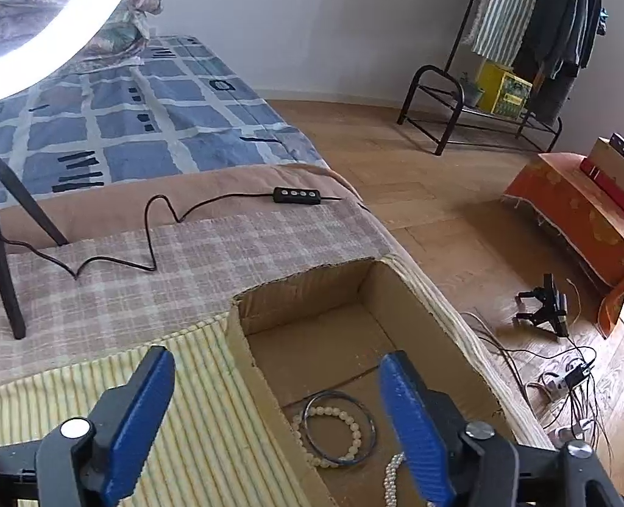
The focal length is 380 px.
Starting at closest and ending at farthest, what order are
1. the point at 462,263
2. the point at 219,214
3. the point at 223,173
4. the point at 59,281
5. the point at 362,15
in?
the point at 59,281, the point at 219,214, the point at 223,173, the point at 462,263, the point at 362,15

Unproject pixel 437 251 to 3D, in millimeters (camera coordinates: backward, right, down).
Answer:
(-1116, 387, -6)

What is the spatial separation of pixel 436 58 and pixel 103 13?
7.237 feet

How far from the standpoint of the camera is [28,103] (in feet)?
1.995

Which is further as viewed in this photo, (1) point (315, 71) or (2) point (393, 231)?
(1) point (315, 71)

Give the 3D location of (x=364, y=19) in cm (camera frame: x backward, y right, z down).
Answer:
(-157.9, 28.5, -114.3)

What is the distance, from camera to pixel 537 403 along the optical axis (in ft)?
2.557

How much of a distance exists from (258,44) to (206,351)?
1.525m

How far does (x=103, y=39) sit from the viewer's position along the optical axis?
2.468 feet

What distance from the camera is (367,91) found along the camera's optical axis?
1.916 meters

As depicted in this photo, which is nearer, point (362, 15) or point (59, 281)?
point (59, 281)

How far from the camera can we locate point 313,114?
5.464 feet

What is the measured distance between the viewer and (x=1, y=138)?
496 millimetres

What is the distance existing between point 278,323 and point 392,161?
1300 millimetres

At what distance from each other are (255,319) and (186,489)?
0.162 meters

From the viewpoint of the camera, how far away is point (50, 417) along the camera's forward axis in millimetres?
228

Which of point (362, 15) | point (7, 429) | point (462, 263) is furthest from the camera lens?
point (362, 15)

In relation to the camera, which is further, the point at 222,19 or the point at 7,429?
the point at 222,19

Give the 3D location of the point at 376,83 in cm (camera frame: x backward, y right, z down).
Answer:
(-190.2, 37.3, -93.3)

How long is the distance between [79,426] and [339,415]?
27.2 cm

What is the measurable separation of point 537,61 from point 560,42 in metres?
0.217

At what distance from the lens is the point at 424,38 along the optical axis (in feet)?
5.911

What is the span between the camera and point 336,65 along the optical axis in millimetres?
1717
